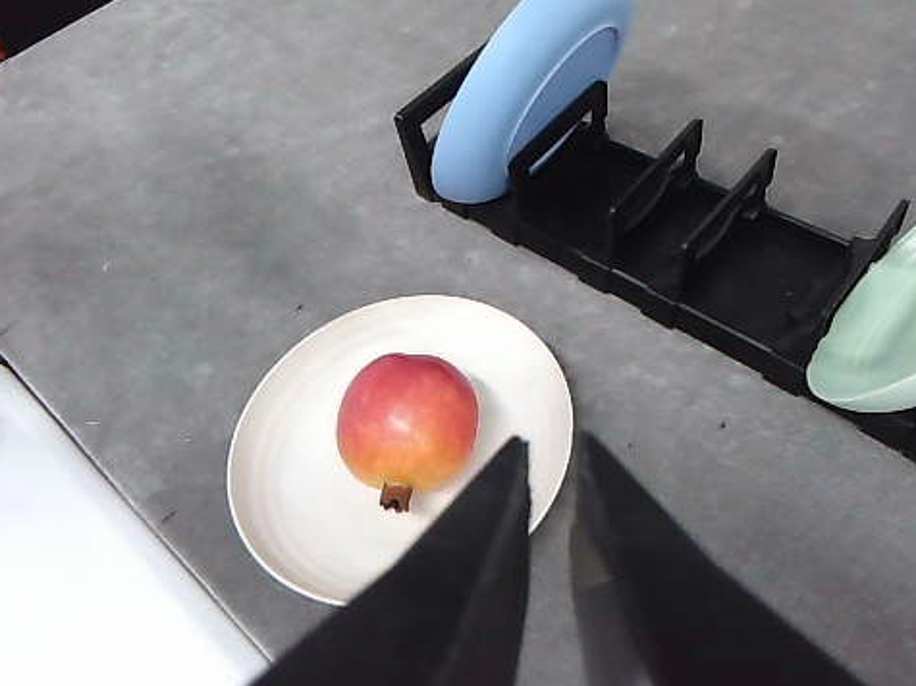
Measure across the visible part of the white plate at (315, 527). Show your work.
Real size: about 20.1 cm
Edge pixels: (229, 503), (561, 373)
Size in the image = sqrt((561 - 229)^2 + (503 - 373)^2) = 357 px
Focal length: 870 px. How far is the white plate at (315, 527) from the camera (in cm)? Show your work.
Distance = focal length * real size / size in the image = 870 * 20.1 / 357 = 49.0 cm
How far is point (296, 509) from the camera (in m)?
0.497
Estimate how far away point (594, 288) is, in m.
0.589
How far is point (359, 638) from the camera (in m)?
0.074
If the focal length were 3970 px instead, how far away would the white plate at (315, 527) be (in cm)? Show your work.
Distance = focal length * real size / size in the image = 3970 * 20.1 / 357 = 223.5 cm
